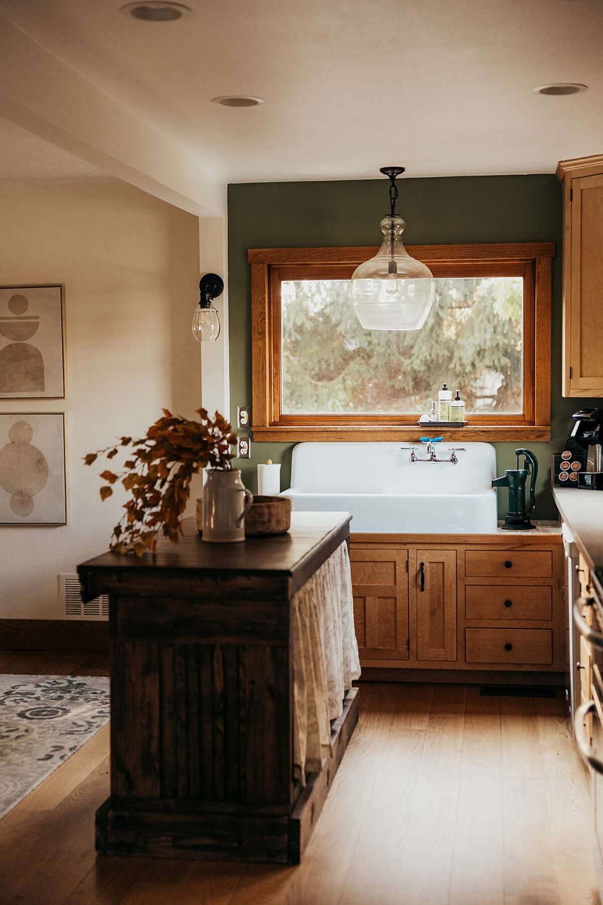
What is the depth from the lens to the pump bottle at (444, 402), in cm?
463.3
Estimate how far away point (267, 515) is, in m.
2.84
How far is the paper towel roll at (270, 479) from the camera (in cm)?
469.1
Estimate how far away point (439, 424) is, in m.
4.61
